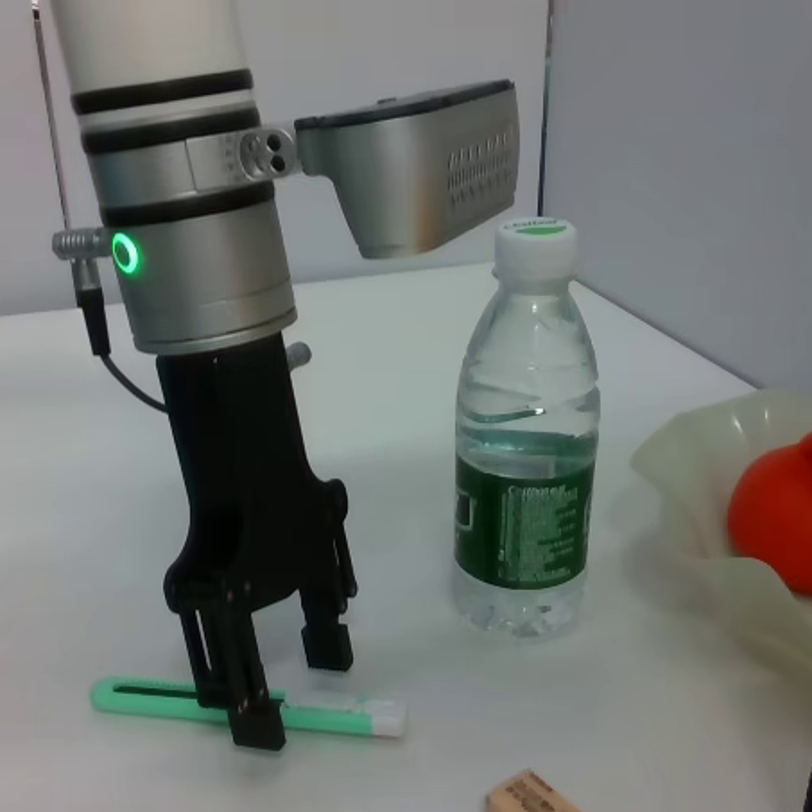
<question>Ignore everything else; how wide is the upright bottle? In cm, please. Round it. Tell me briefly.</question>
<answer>My estimate is 6 cm.</answer>
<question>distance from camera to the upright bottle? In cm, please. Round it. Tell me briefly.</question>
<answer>Somewhere near 43 cm.</answer>
